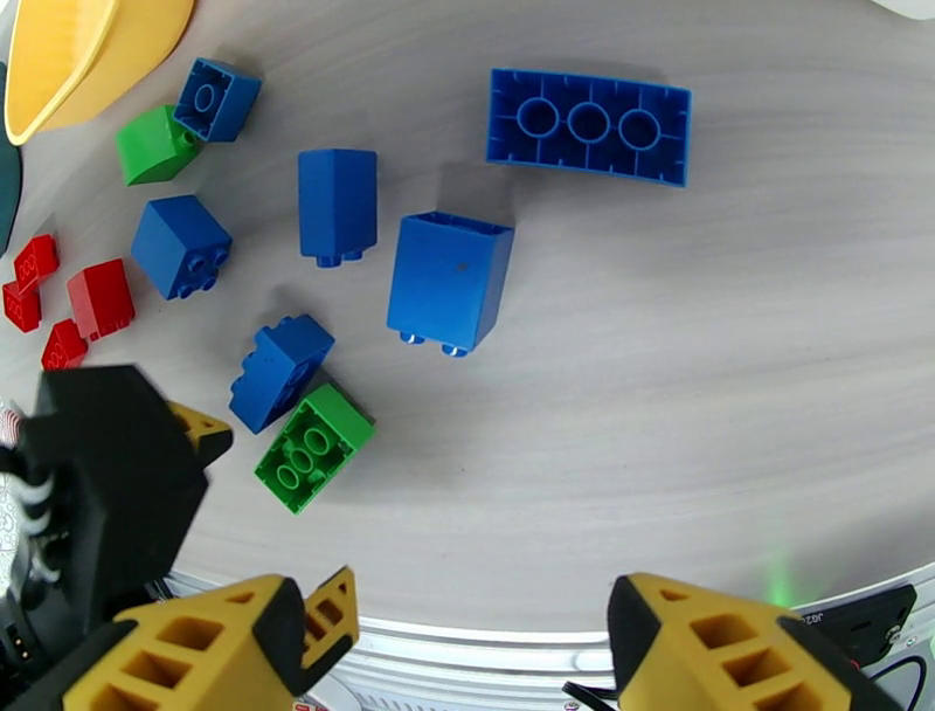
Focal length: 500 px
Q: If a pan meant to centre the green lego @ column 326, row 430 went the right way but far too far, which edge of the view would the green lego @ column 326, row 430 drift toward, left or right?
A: right
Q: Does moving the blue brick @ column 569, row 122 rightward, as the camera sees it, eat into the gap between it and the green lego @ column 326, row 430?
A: no
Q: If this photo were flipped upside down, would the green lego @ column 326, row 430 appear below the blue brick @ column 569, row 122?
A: no
